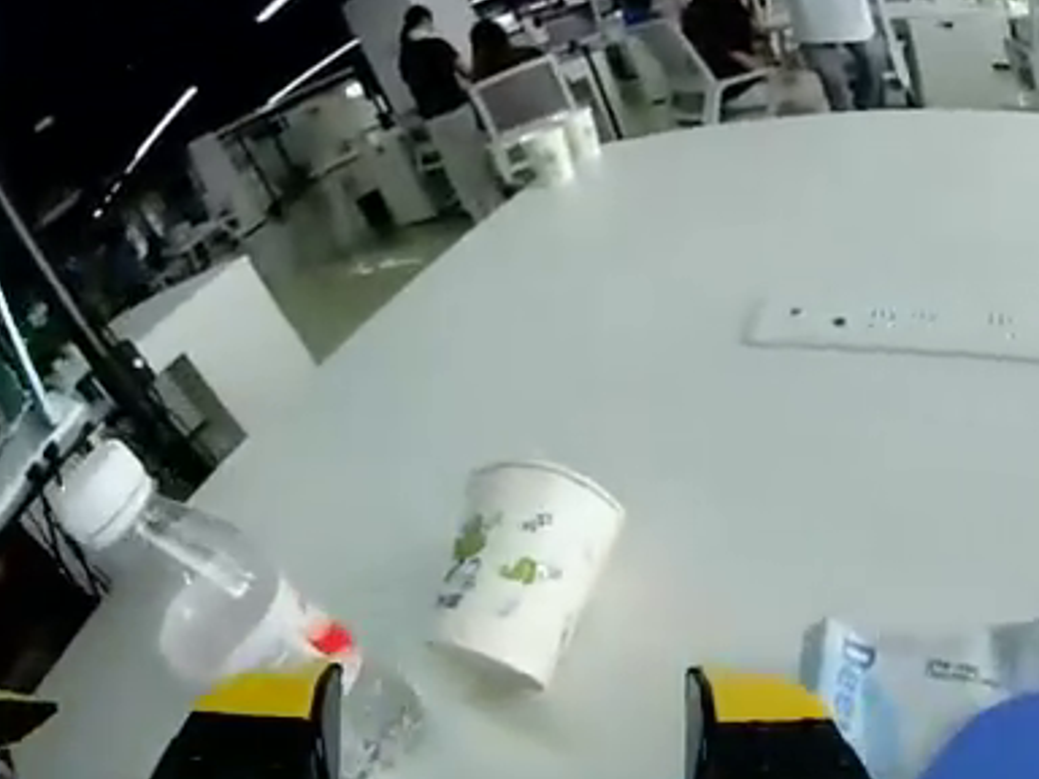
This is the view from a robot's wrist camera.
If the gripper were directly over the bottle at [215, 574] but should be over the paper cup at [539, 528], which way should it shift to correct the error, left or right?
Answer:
right
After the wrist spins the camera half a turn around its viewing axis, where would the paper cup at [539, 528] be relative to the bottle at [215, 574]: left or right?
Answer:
left
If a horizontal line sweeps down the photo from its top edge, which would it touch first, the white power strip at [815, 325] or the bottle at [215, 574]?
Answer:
the white power strip
